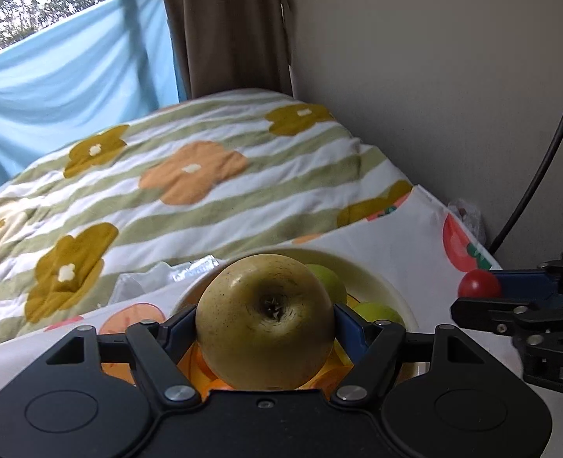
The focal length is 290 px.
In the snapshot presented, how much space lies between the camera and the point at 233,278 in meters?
0.119

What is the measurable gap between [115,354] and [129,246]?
53.2 cm

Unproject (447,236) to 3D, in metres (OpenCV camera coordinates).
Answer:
(0.184, 0.006, 0.285)

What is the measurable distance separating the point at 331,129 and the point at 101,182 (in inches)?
27.12

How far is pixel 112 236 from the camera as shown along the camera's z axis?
576 millimetres

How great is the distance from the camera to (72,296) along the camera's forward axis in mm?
475

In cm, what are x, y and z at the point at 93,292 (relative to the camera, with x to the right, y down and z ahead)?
(-35.3, 11.6, 45.5)

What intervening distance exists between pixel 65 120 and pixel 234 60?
871mm

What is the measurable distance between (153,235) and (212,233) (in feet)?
0.429

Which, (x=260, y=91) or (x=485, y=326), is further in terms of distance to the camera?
(x=260, y=91)

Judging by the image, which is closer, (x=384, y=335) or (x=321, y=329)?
(x=384, y=335)

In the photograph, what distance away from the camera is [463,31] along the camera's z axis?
1.580 ft

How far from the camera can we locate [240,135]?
2.802ft

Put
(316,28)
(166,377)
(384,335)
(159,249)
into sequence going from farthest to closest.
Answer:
(316,28)
(159,249)
(384,335)
(166,377)

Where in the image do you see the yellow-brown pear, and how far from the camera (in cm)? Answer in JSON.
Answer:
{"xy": [265, 320], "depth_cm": 11.3}

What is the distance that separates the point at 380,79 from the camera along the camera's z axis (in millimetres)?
826

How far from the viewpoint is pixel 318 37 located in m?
0.973

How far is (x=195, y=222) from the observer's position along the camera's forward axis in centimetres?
60.5
